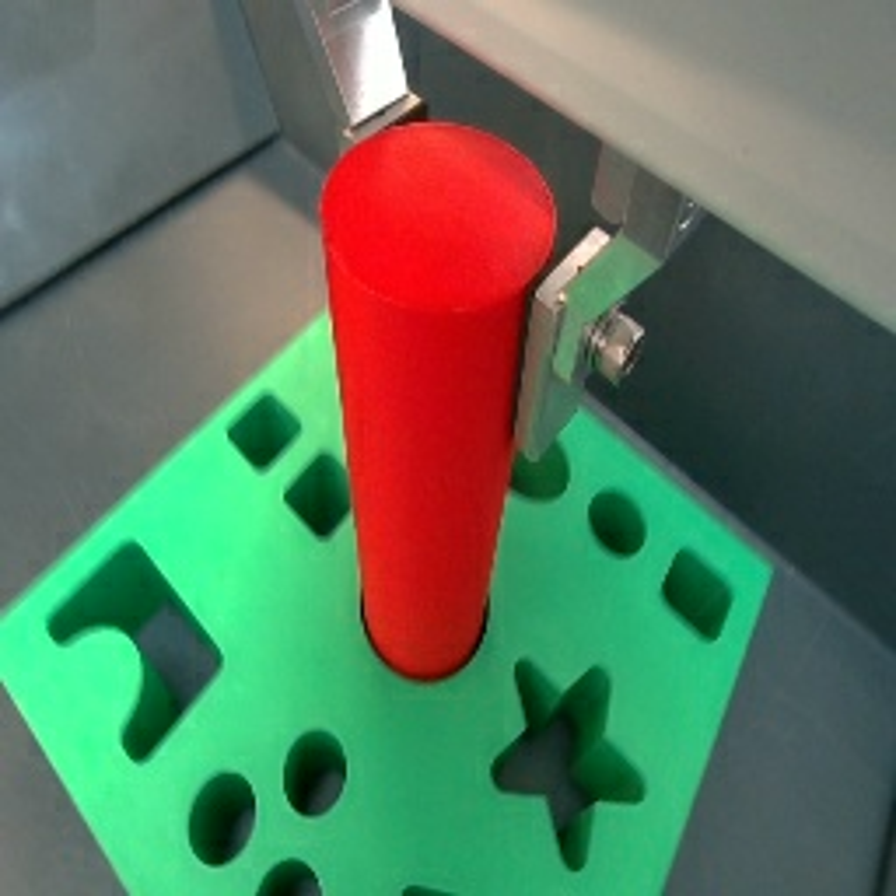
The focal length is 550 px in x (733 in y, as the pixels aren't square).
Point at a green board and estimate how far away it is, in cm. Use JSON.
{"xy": [215, 775], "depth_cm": 18.7}
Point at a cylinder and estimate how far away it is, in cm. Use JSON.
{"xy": [435, 239], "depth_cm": 10.6}
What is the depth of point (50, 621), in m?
0.208
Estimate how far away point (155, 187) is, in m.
0.382
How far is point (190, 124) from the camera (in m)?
0.397
